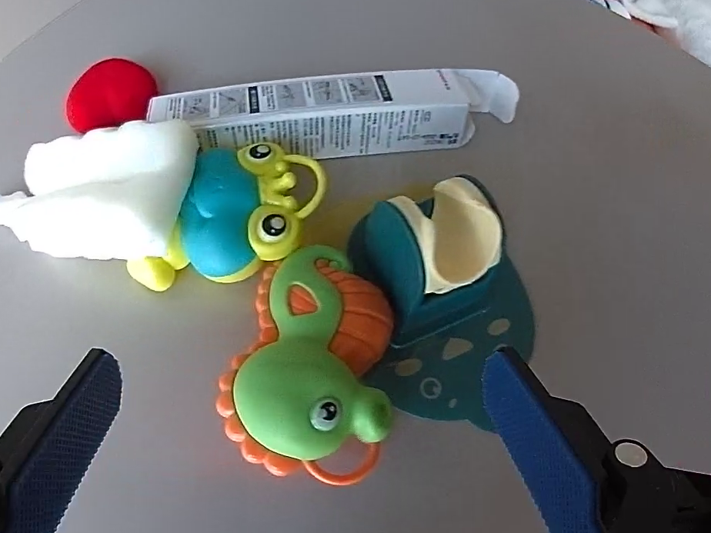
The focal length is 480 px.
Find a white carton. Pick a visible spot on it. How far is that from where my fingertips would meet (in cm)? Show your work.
Where the fingertips would meet: at (304, 360), depth ≈ 13.1 cm
White carton: at (394, 109), depth ≈ 19.3 cm
Forward = object depth - fingertip depth = 19.3 - 13.1 = 6.2 cm
Right of the fingertips ≈ 3.8 cm
Down from the fingertips ≈ -8.8 cm
Total distance = √(forward² + right² + down²) = √(6.2² + 3.8² + (-8.8)²) = 11.4 cm
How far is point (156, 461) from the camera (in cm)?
14.2
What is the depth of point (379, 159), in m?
0.212
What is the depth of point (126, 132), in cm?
16.0
